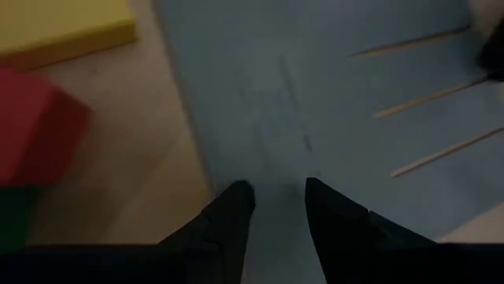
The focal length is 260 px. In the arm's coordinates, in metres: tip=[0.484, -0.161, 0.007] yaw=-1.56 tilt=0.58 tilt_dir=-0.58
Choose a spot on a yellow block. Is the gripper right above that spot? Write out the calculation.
Yellow block: pixel (53, 30)
Spot straight below the gripper: (272, 188)
Error right in the picture ≈ -0.083 m
Error up in the picture ≈ 0.053 m
Picture right, in the arm's axes = (cos(yaw), sin(yaw)) = (cos(-1.56), sin(-1.56)) = (0.011, -1.000)
Picture up, in the arm's axes = (-sin(yaw), cos(yaw)) = (1.000, 0.011)
Move = error right * picture right + error up * picture up = -0.083 * (0.011, -1.000) + 0.053 * (1.000, 0.011) = (0.052, 0.084) m
Target = tip + move = (0.484, -0.161) + (0.052, 0.084) = (0.536, -0.077) m
Distance to move = sqrt(0.052^2 + 0.084^2) = 0.099 m
Lined up (within 0.02 m)? 0.099 >= 0.02, so no
